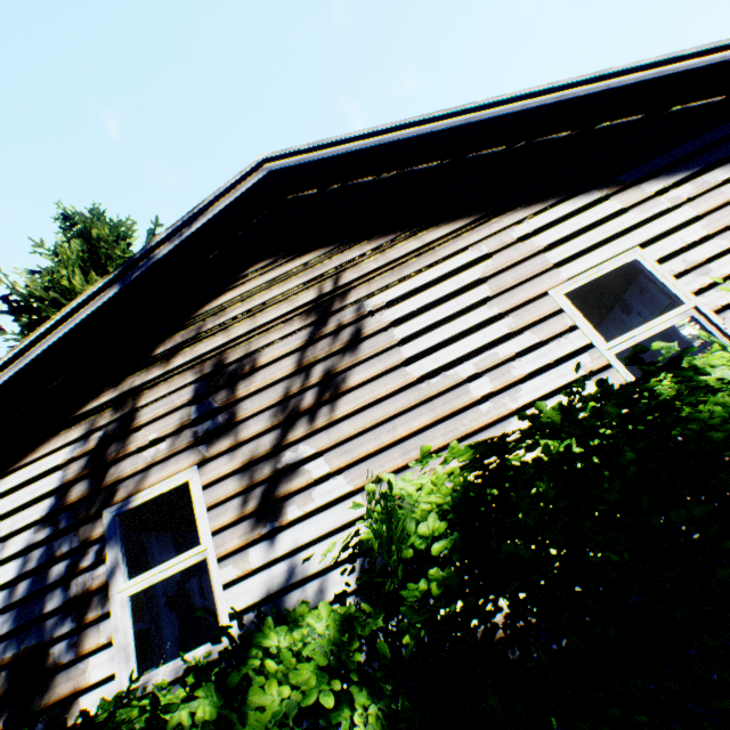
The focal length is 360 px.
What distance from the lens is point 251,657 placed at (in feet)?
4.30

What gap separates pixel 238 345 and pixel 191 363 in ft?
1.98

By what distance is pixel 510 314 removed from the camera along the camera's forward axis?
3.71 metres

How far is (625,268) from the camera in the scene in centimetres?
580

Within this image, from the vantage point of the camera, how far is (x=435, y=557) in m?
1.85

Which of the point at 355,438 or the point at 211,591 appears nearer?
the point at 355,438

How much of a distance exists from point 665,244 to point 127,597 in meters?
6.22

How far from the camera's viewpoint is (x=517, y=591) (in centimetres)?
145

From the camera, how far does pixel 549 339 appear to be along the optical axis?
3.53 meters

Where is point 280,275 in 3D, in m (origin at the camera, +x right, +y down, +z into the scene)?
(-1.06, -1.11, 4.54)

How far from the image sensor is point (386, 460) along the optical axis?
335 cm

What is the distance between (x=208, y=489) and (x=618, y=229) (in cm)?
500

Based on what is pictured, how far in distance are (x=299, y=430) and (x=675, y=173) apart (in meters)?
4.94

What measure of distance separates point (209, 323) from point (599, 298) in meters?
6.36

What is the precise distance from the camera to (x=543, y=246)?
13.0 feet

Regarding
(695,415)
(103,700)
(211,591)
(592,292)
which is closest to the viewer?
(695,415)

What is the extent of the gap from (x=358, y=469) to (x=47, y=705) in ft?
10.6

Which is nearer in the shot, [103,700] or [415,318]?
[103,700]

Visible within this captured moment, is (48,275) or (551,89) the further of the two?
(48,275)

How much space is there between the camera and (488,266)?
13.1 feet

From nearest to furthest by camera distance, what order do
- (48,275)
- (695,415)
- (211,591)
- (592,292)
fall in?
(695,415)
(592,292)
(211,591)
(48,275)

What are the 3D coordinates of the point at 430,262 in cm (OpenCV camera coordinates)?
(75, -117, 417)

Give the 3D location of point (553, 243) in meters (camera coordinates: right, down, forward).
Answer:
(2.05, -1.32, 3.96)
